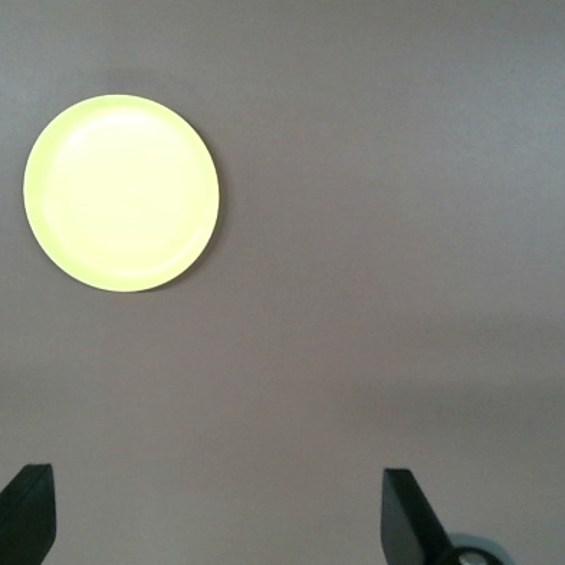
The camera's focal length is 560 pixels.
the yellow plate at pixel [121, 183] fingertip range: 0.420 m.
